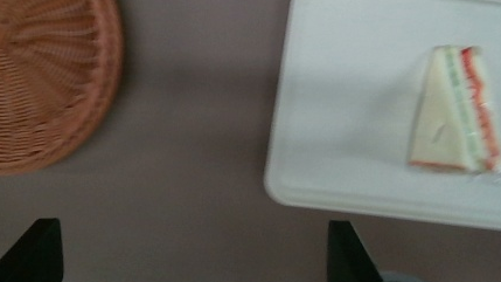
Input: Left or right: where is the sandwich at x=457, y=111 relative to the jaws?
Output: Right.
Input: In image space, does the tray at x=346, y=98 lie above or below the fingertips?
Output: Above.
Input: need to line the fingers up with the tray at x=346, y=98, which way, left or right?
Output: Right.
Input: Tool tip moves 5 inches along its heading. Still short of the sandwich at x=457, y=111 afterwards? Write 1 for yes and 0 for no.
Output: 1
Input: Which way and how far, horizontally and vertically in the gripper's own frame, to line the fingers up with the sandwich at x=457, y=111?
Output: Right by 9.5 inches and down by 1.1 inches.
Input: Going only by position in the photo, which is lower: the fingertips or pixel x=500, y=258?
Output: Pixel x=500, y=258.
